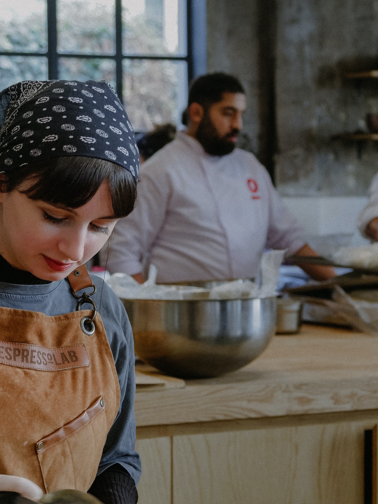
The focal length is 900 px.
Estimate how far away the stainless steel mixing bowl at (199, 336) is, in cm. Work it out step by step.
Endpoints: (132, 335), (275, 333)
True size: about 35.1 cm
Apparent size = sqrt((275 - 132)^2 + (335 - 333)^2) = 143 px
Distance from the camera = focal length * true size / apparent size = 900 * 35.1 / 143 = 220.9 cm
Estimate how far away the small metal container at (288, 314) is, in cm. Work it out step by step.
Endpoints: (287, 295), (286, 333)
True size: about 12.8 cm
Apparent size = sqrt((287 - 286)^2 + (333 - 295)^2) = 38 px
Distance from the camera = focal length * true size / apparent size = 900 * 12.8 / 38 = 303.2 cm
